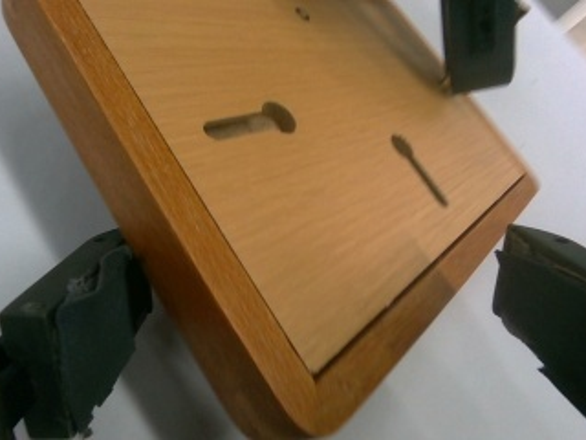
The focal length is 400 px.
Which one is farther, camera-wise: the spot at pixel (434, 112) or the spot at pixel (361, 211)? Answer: The spot at pixel (434, 112).
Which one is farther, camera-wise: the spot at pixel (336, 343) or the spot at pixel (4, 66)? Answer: The spot at pixel (4, 66).
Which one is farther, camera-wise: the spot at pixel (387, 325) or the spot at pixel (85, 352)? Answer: The spot at pixel (387, 325).
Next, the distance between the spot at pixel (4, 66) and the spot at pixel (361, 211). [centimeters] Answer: About 11.1 cm.
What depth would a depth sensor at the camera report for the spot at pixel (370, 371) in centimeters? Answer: About 7.8 cm.
